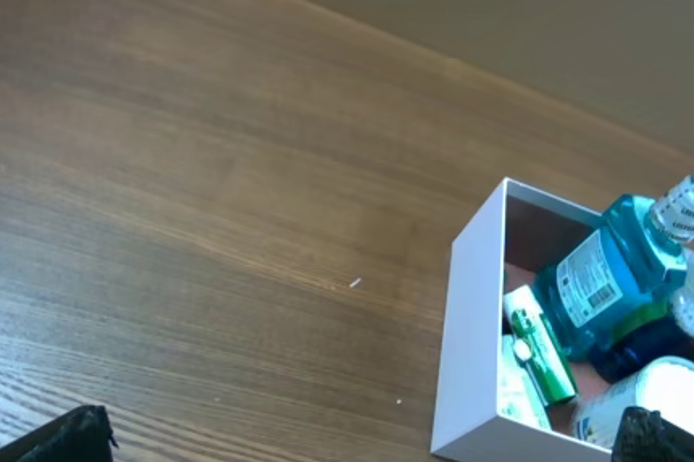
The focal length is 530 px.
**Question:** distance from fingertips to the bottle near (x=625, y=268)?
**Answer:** 0.323 metres in a straight line.

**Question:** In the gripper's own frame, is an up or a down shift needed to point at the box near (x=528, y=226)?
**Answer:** In the end effector's frame, the vertical direction toward the box near (x=528, y=226) is down.

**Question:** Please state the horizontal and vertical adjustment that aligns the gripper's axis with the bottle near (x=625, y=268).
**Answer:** It's 0.180 metres to the right and 0.101 metres down.

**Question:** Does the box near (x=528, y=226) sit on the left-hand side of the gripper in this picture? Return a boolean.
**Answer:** False

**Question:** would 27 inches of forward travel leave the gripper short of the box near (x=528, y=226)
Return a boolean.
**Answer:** False

